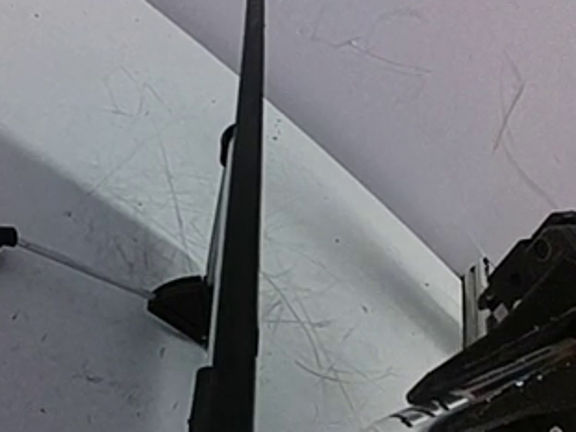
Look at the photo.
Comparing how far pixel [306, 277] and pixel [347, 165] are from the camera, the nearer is pixel [306, 277].
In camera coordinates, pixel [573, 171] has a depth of 69.3cm.
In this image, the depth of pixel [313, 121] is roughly 74.5cm.
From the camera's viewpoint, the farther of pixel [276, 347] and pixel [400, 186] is pixel [400, 186].
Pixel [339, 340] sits 47.8cm from the camera.
